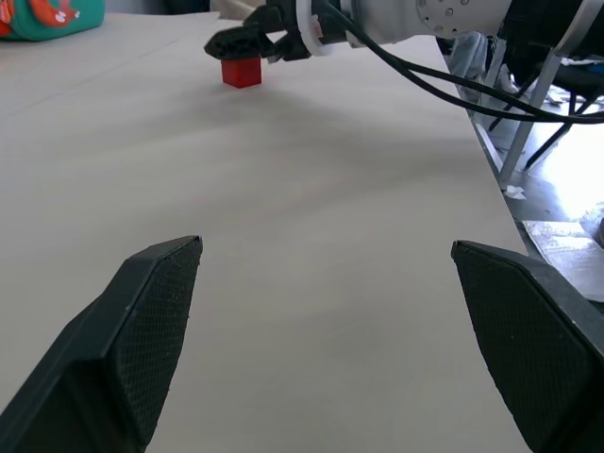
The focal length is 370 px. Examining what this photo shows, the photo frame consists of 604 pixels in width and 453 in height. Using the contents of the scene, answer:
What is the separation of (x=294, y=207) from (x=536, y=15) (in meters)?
0.214

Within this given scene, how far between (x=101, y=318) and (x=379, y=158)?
0.226 metres

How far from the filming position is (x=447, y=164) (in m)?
0.255

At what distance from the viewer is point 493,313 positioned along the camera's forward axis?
8.0 centimetres

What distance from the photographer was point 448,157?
0.263 meters

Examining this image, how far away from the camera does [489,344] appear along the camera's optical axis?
81 mm

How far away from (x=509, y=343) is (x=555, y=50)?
0.892ft

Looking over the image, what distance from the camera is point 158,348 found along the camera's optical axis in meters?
0.070

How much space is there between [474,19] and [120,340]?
0.307 m

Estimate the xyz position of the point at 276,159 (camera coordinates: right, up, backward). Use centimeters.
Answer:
(-1.7, 4.8, -25.7)

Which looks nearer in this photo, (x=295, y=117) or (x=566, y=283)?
(x=566, y=283)

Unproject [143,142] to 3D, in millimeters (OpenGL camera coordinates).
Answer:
(-121, 66, -282)

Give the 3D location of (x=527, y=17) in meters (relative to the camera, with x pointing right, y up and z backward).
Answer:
(0.155, 0.146, -0.253)

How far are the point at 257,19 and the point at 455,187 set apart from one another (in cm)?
22.9

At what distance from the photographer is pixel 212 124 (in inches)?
11.96

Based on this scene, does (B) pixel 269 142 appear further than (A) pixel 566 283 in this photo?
Yes

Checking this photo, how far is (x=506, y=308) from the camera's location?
7.6 cm

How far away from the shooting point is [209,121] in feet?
1.014

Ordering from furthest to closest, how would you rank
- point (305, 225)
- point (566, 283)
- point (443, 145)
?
point (443, 145), point (305, 225), point (566, 283)

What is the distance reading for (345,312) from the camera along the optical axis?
0.152 m

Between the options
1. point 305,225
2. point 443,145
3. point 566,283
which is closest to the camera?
point 566,283

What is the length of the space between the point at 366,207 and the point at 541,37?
185 mm

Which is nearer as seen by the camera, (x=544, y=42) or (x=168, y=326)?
(x=168, y=326)
